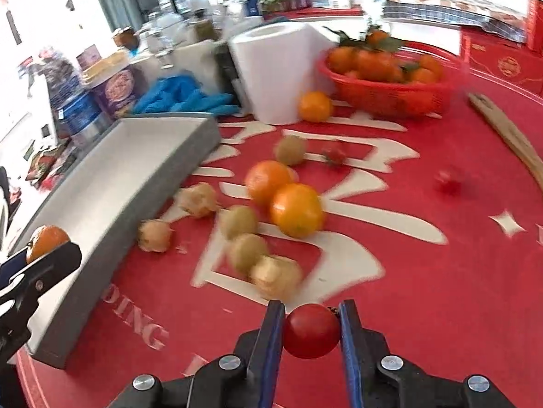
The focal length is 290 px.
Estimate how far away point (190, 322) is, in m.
0.169
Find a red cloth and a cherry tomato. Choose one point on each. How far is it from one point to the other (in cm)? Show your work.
Red cloth: at (471, 288), depth ≈ 15.4 cm
Cherry tomato: at (310, 331), depth ≈ 10.4 cm
Gap across the image ≈ 9.9 cm
Depth gap = 15.4 - 10.4 = 5.0 cm
Straight-line distance = √(gap across the image² + depth gap²) = √(9.9² + 5.0²) = 11.1 cm
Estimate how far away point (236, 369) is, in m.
0.072
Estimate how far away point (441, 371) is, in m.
0.130
